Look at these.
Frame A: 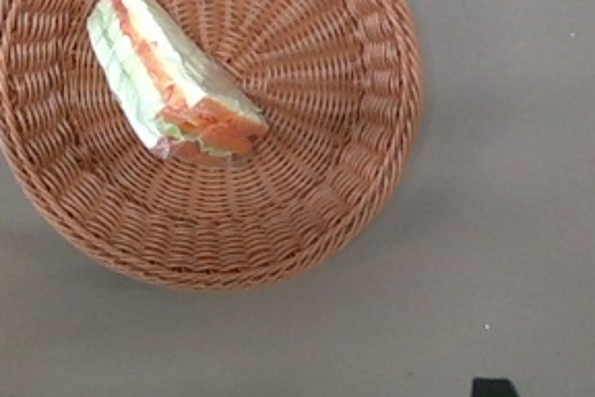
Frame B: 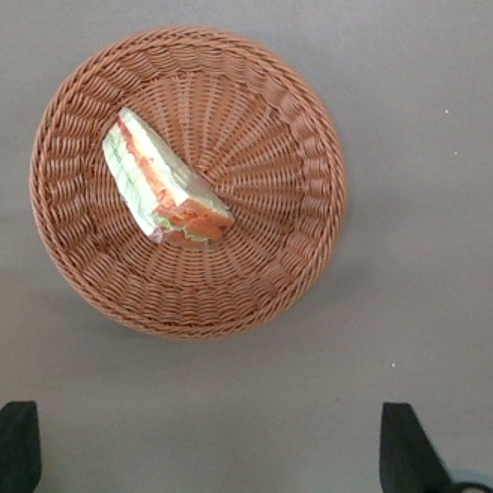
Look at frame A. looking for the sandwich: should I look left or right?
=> left
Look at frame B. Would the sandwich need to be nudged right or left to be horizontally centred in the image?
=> right
